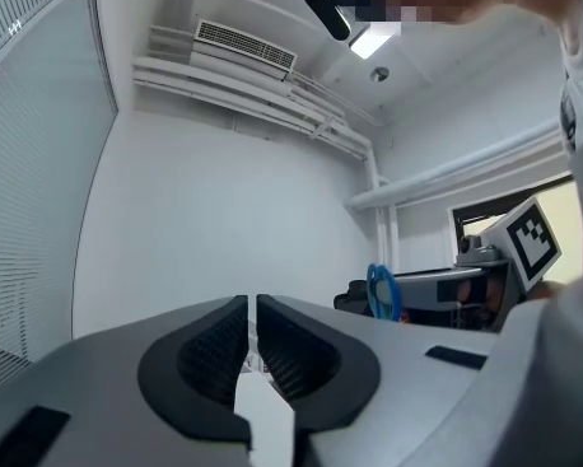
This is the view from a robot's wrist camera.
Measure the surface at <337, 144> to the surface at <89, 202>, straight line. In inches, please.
About 99.6in
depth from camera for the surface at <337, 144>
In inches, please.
About 86.4in
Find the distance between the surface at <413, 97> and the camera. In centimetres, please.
About 191.6cm
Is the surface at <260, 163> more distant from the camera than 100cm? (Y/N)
Y
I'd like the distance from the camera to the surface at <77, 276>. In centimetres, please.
About 84.0cm
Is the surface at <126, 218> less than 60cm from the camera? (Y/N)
N
